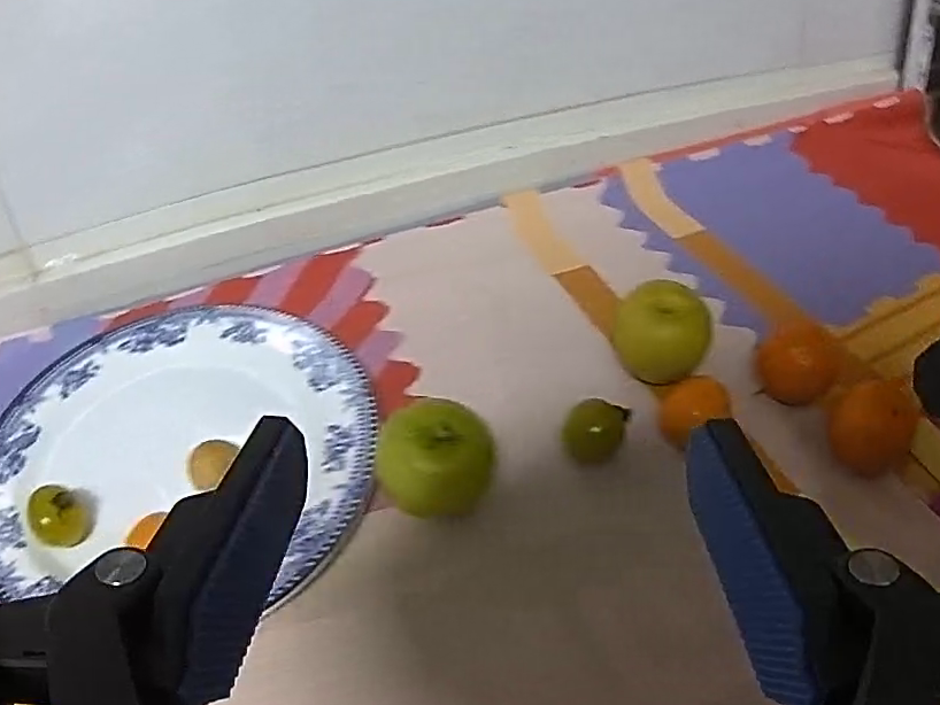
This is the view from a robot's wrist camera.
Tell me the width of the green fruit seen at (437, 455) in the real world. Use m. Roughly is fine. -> I'd estimate 0.05 metres.
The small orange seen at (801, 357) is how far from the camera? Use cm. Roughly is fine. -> I'd say 30 centimetres.
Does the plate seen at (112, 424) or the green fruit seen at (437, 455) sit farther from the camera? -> The plate is farther.
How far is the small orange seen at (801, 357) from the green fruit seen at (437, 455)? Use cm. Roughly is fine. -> It's about 17 centimetres.
